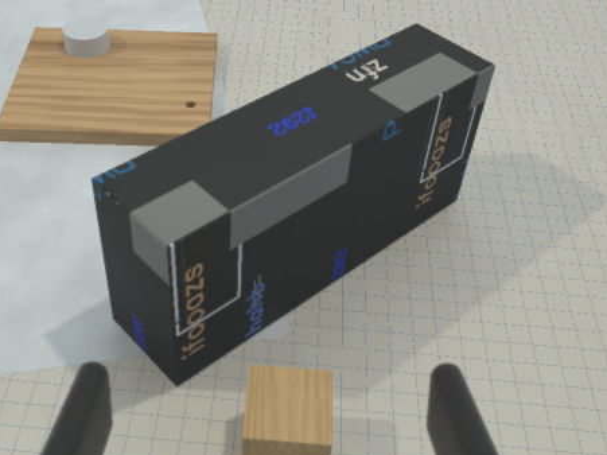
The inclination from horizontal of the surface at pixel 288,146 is 0°.
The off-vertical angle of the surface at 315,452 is 0°.
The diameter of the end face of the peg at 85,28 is 3 cm.
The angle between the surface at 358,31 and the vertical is 90°.
